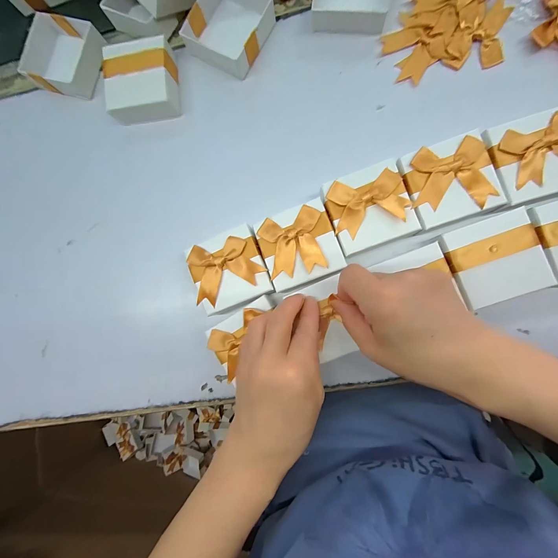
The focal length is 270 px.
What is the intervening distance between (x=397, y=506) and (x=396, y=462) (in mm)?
33

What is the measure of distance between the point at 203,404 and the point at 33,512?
0.924 meters

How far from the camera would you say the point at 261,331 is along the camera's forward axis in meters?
0.211

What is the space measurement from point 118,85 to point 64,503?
1.136 metres

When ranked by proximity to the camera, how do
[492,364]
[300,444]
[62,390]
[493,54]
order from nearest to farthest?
1. [492,364]
2. [300,444]
3. [493,54]
4. [62,390]

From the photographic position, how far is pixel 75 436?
0.929 meters

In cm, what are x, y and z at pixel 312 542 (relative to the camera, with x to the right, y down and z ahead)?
(2.3, 17.7, 18.2)

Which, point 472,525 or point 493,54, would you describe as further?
point 493,54

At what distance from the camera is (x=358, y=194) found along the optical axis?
0.241 metres

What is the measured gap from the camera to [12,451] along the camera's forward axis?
2.455 ft

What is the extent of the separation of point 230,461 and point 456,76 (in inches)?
15.52

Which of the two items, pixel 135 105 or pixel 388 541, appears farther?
pixel 135 105

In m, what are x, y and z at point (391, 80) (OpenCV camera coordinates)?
(0.111, -0.197, 0.270)

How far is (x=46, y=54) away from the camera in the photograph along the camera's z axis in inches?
12.16

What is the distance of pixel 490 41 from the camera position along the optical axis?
25.5 cm

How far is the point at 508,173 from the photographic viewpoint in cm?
22.8

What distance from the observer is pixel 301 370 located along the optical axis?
191 millimetres

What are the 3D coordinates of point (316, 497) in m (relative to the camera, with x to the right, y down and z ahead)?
(0.032, 0.182, 0.227)

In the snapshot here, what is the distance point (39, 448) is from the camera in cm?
81.2

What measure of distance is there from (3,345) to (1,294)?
72mm

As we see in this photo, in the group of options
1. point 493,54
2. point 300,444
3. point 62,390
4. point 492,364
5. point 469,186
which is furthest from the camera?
point 62,390

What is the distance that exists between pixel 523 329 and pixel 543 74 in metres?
0.231

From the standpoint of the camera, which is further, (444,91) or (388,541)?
(444,91)
